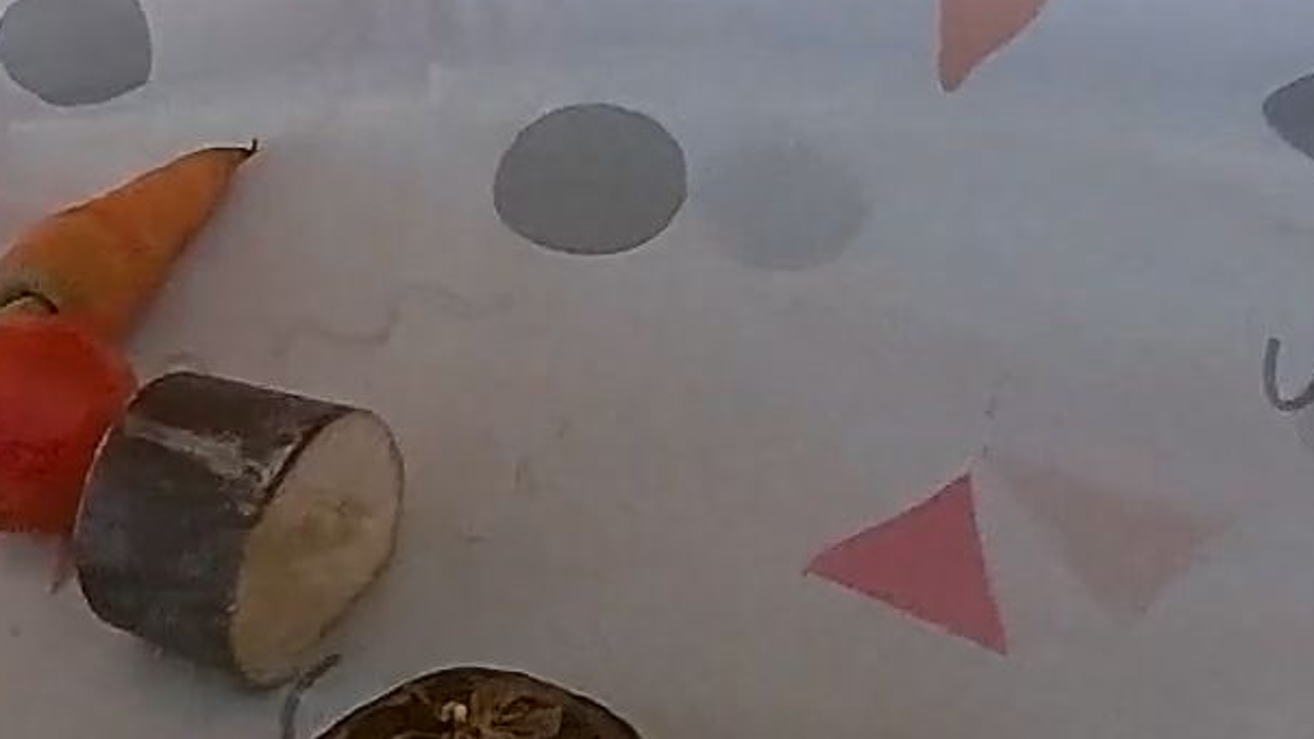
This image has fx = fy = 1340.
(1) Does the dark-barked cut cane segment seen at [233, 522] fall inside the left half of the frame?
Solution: Yes.
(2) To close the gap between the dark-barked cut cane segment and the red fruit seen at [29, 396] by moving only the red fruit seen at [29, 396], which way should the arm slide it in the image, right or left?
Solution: Right.
